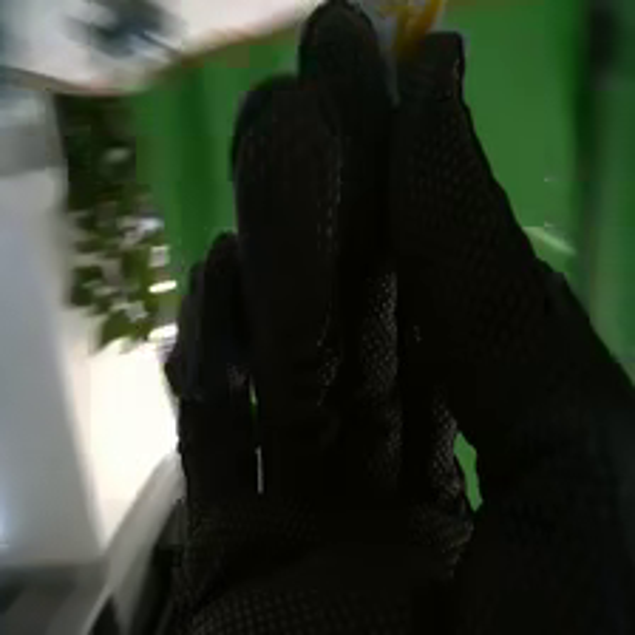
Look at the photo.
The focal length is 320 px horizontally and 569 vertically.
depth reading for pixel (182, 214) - 1.2 m
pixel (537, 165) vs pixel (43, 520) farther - Pixel (43, 520)
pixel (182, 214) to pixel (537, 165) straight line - 1.3 m
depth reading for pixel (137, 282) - 2.6 m
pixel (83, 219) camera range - 2.5 m
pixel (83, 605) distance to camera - 2.6 m
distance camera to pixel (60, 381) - 2.4 m
